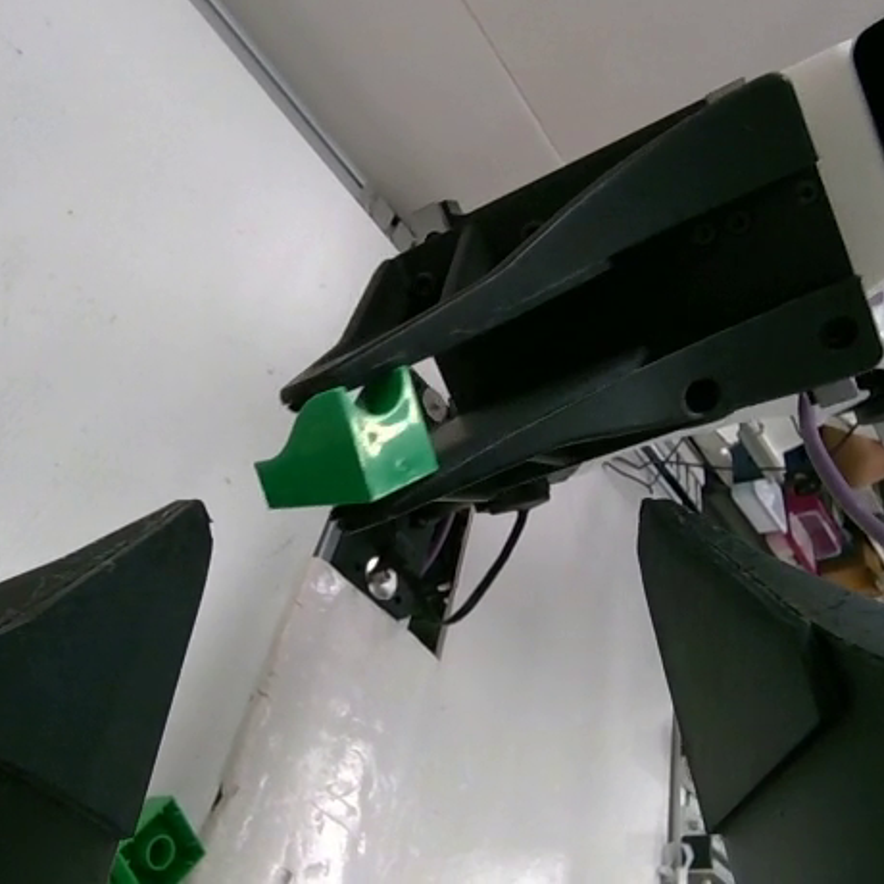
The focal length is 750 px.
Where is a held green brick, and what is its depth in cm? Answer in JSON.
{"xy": [350, 444], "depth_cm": 12.1}
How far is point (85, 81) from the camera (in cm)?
44.9
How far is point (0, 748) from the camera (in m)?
0.081
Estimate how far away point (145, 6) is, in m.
0.514
